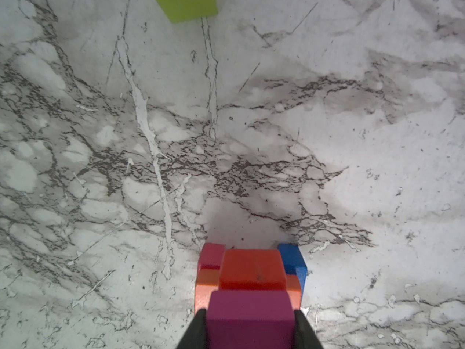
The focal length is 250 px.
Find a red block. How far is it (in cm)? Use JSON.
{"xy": [251, 267], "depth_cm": 11.4}
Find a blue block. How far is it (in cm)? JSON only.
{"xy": [293, 260], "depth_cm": 15.7}
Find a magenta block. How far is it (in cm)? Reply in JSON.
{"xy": [249, 317], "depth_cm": 8.3}
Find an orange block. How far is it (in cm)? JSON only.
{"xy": [207, 279], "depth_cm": 14.1}
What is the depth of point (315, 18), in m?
0.15
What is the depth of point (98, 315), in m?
0.19
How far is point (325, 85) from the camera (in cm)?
16.2
